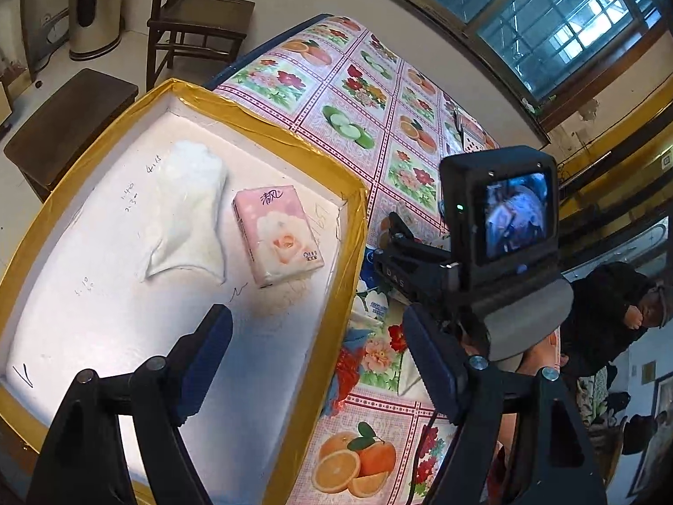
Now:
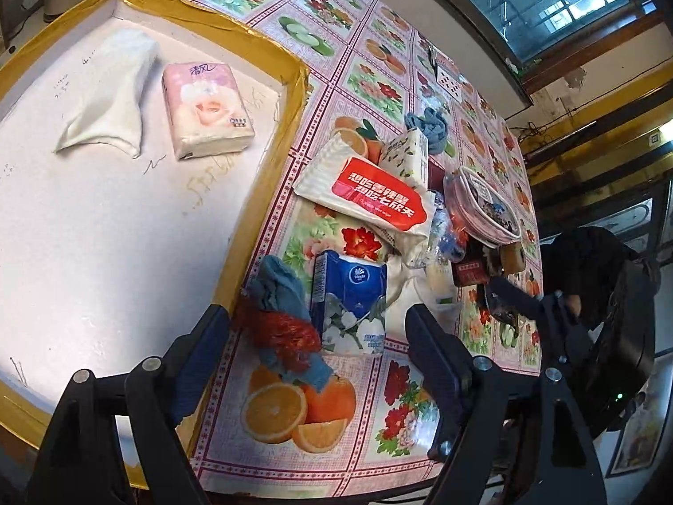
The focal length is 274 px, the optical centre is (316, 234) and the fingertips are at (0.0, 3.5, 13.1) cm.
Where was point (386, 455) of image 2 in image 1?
[416, 495]
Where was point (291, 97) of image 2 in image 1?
[354, 220]
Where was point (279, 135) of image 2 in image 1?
[344, 258]
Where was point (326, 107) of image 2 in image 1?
[373, 209]
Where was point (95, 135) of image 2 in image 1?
[180, 264]
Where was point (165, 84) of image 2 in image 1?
[238, 212]
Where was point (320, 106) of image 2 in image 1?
[368, 210]
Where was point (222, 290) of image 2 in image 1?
[301, 403]
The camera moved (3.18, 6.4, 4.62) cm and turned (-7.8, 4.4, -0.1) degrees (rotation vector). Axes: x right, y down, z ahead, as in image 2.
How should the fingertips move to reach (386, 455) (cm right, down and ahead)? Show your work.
Match in image 1: (416, 495)
Lens distortion: too large to triangulate
Estimated depth ≈ 18.1 cm
Right of the camera ≈ 6.3 cm
Down from the camera ≈ 19.8 cm
From the fingertips = (right, down, depth) - fingertips = (6.3, 19.8, 18.1) - (0.0, 3.5, 13.1) = (6.3, 16.3, 5.0) cm
Would closing now pinch that exact spot? no
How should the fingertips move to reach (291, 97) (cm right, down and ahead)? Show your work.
Match in image 1: (354, 220)
Lens distortion: too large to triangulate
Estimated depth ≈ 21.1 cm
Right of the camera ≈ -2.1 cm
Down from the camera ≈ -11.6 cm
From the fingertips = (right, down, depth) - fingertips = (-2.1, -11.6, 21.1) - (0.0, 3.5, 13.1) = (-2.1, -15.1, 8.0) cm
Would closing now pinch that exact spot? no
